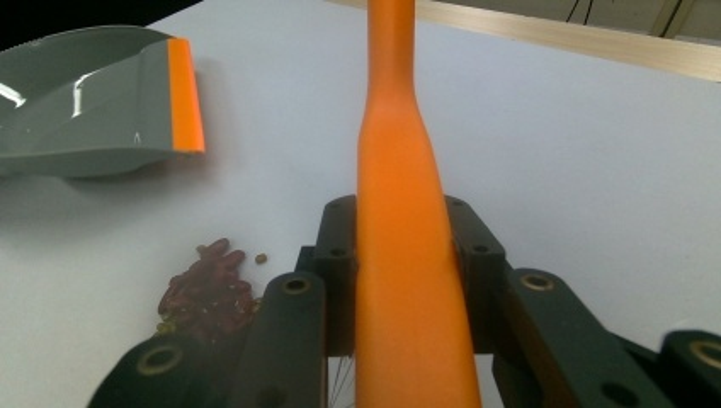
Pixel column 332, row 279 has a depth from the camera of 3 inches.
The additional distance from the camera to pixel column 24, row 85, beyond pixel column 461, row 376, is 10 inches.
Of pixel column 323, row 48 and pixel column 716, row 301, the shallower in depth is pixel column 716, row 301.
